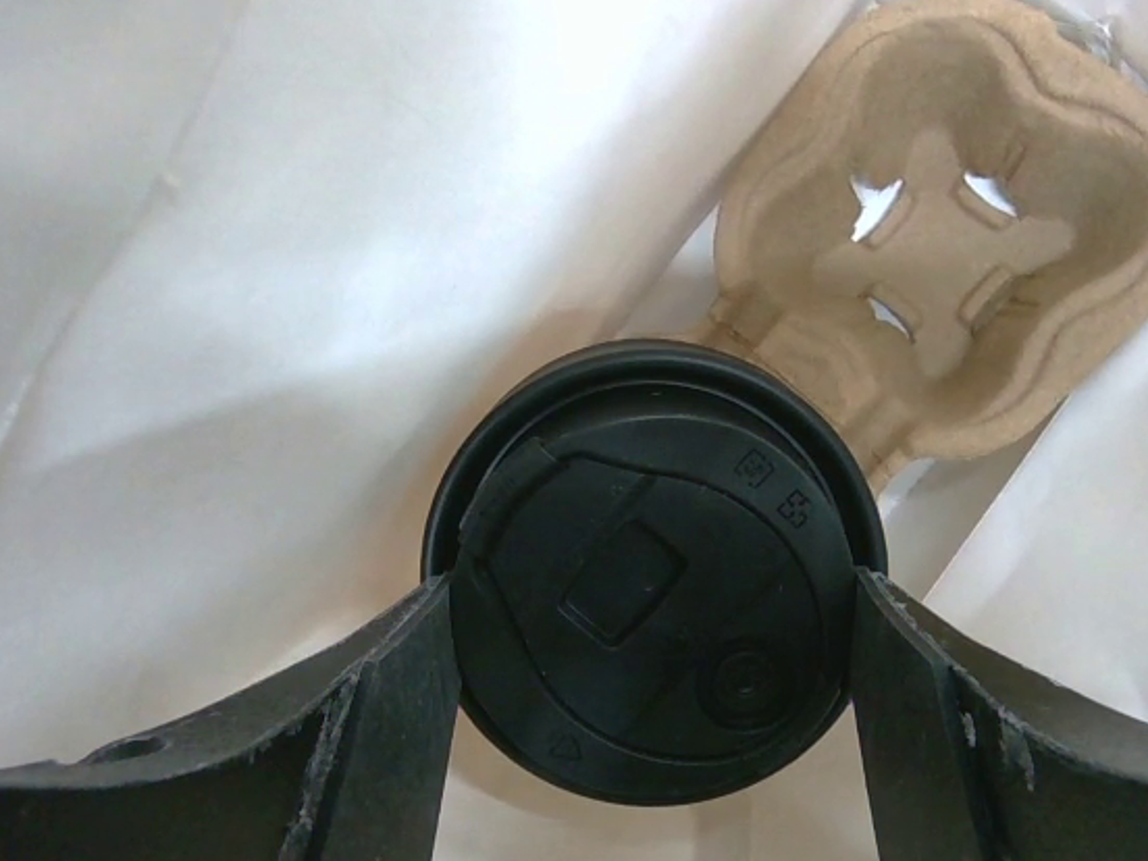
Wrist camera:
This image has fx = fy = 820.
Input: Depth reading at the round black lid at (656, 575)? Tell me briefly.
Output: About 14.2cm from the camera.
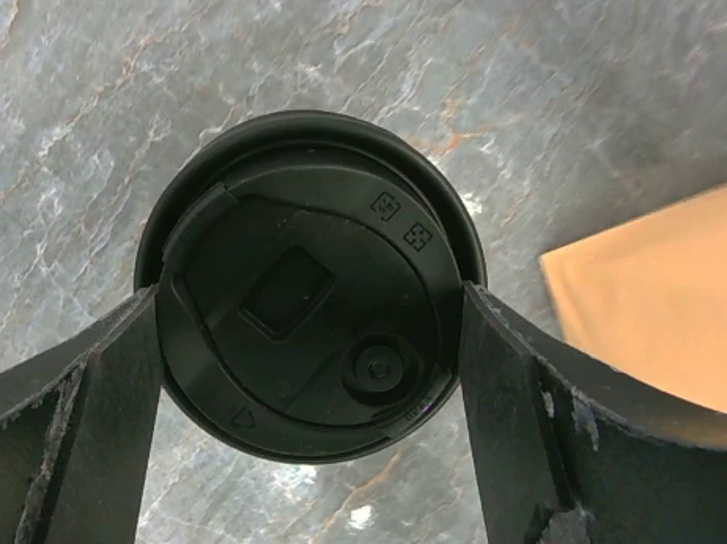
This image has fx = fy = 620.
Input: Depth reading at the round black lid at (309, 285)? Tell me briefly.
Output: About 14.2cm from the camera.
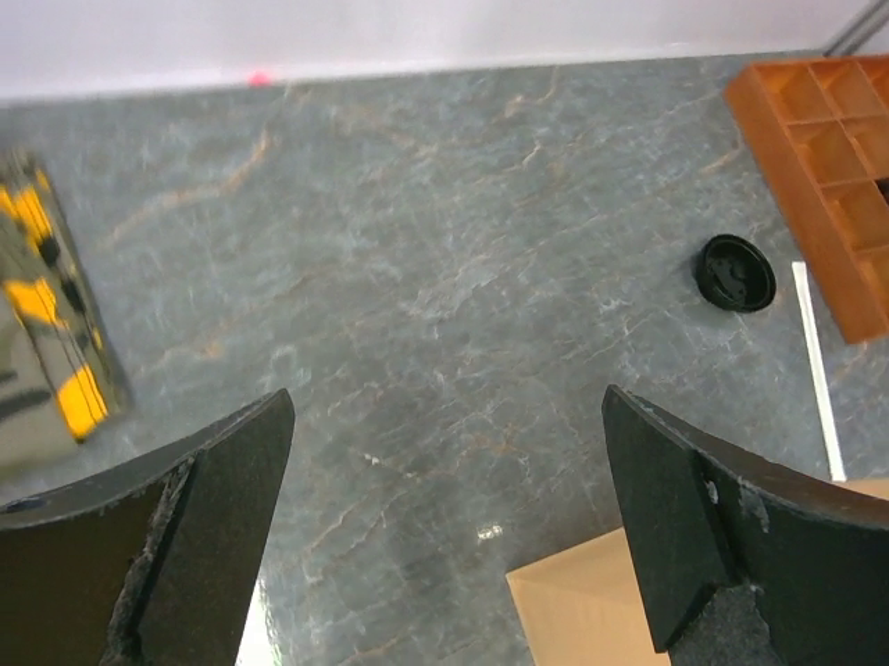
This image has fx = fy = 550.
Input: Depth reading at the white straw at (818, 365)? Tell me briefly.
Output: About 57.5cm from the camera.
